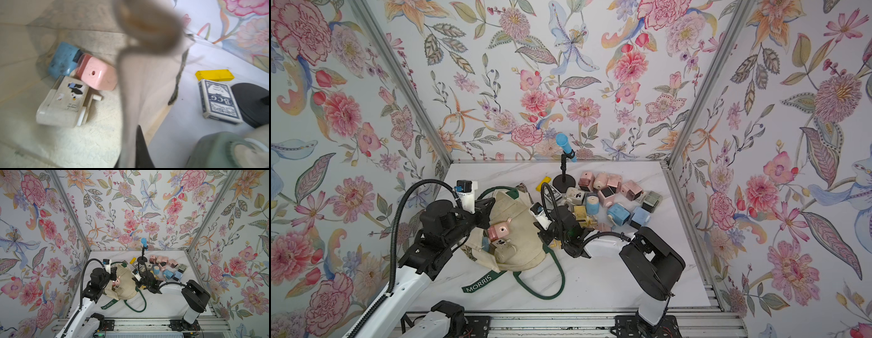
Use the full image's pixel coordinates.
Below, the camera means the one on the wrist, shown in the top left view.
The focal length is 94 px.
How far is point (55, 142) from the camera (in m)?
0.17
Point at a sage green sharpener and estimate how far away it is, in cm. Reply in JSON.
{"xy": [218, 151], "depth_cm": 12.2}
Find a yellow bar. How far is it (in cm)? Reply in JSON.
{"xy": [213, 75], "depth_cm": 25.3}
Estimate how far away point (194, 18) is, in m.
0.41
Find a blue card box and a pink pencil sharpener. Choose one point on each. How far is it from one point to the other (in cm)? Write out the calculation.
Blue card box: pixel (218, 101), depth: about 20.9 cm
Pink pencil sharpener: pixel (97, 75), depth: about 17.7 cm
Difference across the image: about 26.2 cm
Depth difference = 20.9 - 17.7 = 3.2 cm
Straight-line distance = sqrt(difference across the image^2 + depth difference^2) = sqrt(26.2^2 + 3.2^2) = 26.4 cm
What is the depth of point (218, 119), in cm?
19.8
